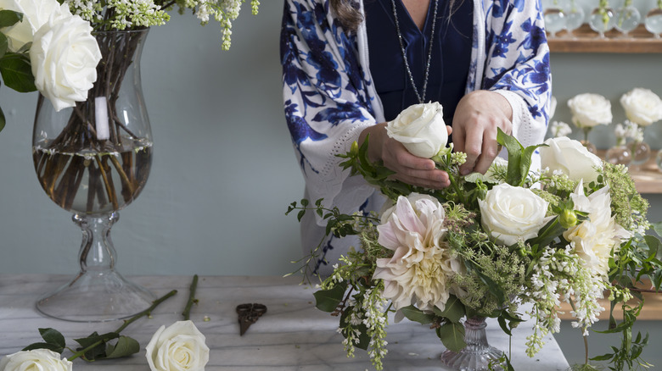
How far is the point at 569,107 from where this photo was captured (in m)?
1.86

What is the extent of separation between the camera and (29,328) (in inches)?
35.7

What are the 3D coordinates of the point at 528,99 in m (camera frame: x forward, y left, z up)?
(1.01, -0.31, 0.13)

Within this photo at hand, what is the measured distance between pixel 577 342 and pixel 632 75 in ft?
2.56

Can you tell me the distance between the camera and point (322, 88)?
1.11 m

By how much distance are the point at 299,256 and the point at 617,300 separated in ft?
4.17

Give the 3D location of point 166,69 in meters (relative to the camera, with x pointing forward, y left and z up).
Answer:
(1.76, 0.44, 0.31)

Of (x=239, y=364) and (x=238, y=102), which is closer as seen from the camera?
(x=239, y=364)

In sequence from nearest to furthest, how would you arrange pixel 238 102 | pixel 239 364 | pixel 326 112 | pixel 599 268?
pixel 599 268 → pixel 239 364 → pixel 326 112 → pixel 238 102

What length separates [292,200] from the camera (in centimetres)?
188

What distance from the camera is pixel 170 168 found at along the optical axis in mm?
1830

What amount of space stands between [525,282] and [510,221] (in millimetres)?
68

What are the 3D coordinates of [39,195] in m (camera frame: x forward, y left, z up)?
(1.83, 0.82, -0.03)

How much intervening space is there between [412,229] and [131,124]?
448 mm

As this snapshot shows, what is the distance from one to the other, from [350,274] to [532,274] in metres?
0.20

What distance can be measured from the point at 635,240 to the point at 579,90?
1241mm

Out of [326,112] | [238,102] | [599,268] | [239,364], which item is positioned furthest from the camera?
[238,102]

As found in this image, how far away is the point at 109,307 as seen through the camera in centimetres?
94

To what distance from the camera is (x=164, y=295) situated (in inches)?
39.8

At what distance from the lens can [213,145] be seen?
1.82m

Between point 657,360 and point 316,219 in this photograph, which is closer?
point 316,219

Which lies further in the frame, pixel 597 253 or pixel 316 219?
pixel 316 219

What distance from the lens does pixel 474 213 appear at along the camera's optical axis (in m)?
0.69
